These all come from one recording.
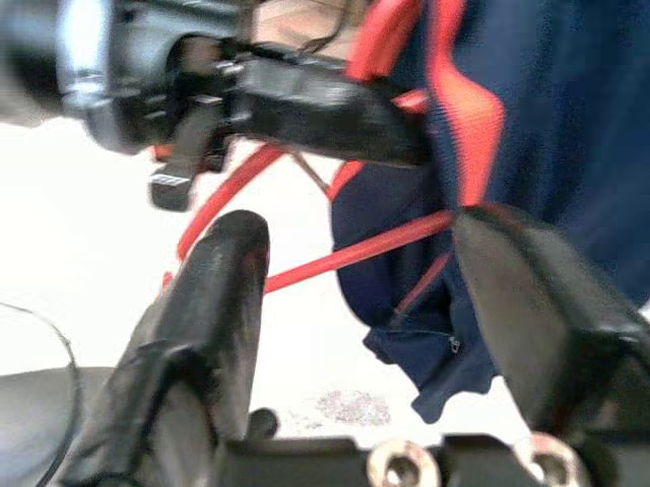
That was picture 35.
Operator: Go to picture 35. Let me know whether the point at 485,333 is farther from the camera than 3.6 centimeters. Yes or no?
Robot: Yes
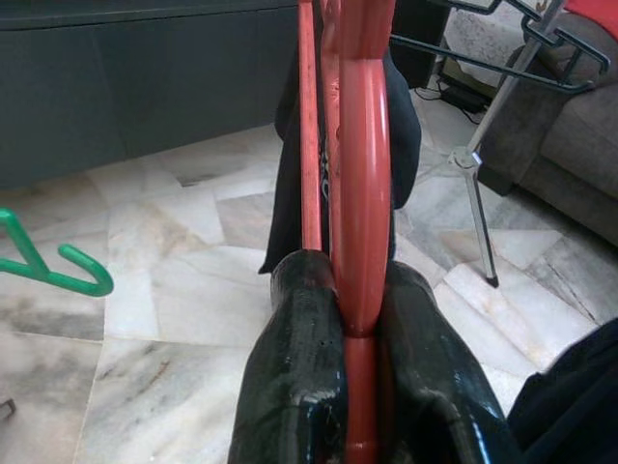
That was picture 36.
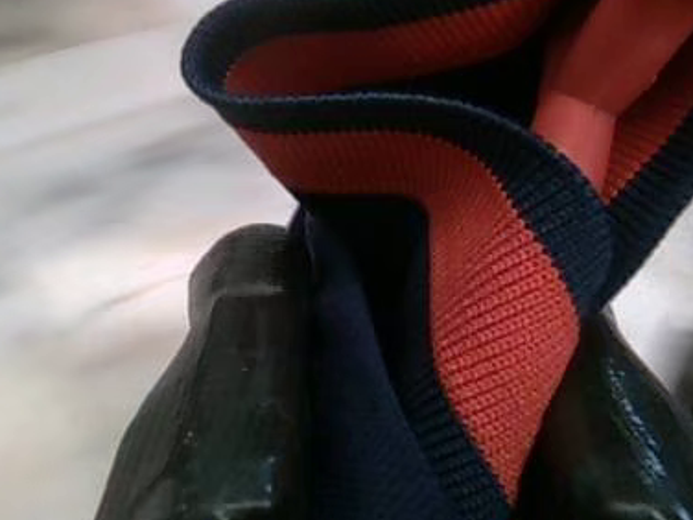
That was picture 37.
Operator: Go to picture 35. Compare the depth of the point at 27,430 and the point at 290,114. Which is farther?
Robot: The point at 27,430
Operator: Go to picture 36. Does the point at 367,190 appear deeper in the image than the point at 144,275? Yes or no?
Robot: No
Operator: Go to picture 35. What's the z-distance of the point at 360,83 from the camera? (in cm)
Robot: 12.6 centimeters
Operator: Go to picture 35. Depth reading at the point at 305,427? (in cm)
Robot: 75.0 centimeters
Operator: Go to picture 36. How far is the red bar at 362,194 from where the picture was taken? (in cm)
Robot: 6.7 centimeters
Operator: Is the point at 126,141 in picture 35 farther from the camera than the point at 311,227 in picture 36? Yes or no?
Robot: Yes
